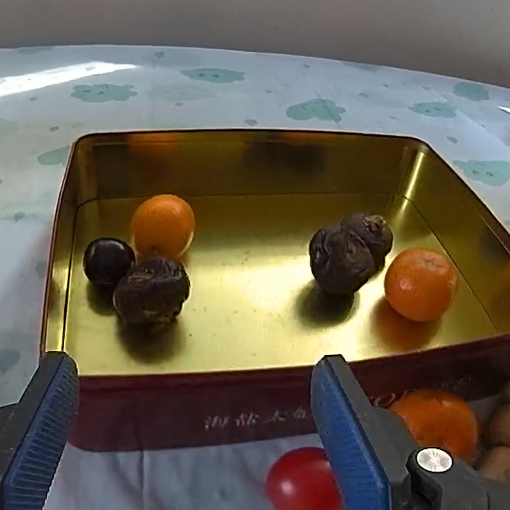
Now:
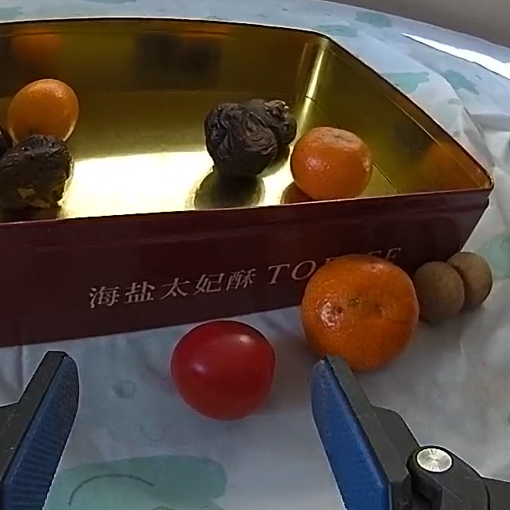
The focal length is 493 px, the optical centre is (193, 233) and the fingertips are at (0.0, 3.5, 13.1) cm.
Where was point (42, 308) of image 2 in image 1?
[162, 420]
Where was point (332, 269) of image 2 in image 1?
[407, 404]
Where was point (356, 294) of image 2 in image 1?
[423, 430]
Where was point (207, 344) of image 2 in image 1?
[298, 466]
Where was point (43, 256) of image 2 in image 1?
[165, 376]
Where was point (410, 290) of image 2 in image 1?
[472, 426]
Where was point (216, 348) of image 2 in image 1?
[305, 469]
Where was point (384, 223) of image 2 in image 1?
[458, 361]
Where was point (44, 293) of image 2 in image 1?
[164, 408]
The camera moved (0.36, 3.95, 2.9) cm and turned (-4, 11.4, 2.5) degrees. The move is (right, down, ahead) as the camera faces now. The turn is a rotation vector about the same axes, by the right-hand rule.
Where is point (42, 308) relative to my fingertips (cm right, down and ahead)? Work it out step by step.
Same point in image 1: (162, 420)
Lens distortion: too large to triangulate
Depth: about 14.6 cm
Right of the camera: about -4.7 cm
Down from the camera: about 2.3 cm
From the fingertips = (right, down, depth) - fingertips = (-4.7, 2.3, 14.6) - (0.0, 3.5, 13.1) = (-4.7, -1.2, 1.5) cm
If I closed now, would that point be between the fingertips? no
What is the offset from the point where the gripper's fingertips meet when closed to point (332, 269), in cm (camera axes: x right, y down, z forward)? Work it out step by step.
Same point in image 1: (407, 404)
Lens distortion: too large to triangulate
Depth: about 16.1 cm
Right of the camera: about 4.7 cm
Down from the camera: about 1.2 cm
From the fingertips = (right, down, depth) - fingertips = (4.7, 1.2, 16.1) - (0.0, 3.5, 13.1) = (4.7, -2.3, 3.0) cm
If I closed now, would that point be between the fingertips? no
